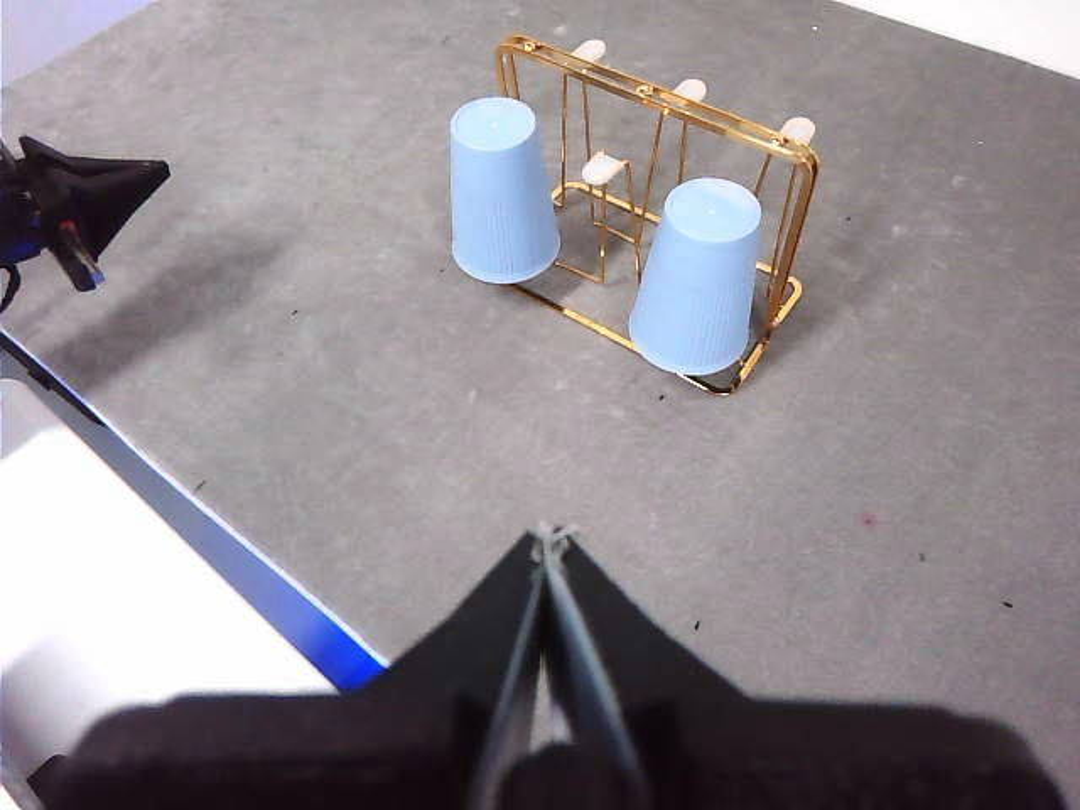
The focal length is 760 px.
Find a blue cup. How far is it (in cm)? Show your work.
Position in the image: (500, 193)
Opposite edges: (500, 96), (507, 282)
Size in pixels = sqrt((507 - 500)^2 + (282 - 96)^2) = 186 px
Actual size ≈ 11.9 cm
Distance = focal length * actual size / size in pixels = 760 * 11.9 / 186 = 48.6 cm
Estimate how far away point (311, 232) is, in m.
0.651
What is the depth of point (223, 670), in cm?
46.1
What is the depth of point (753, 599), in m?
0.466
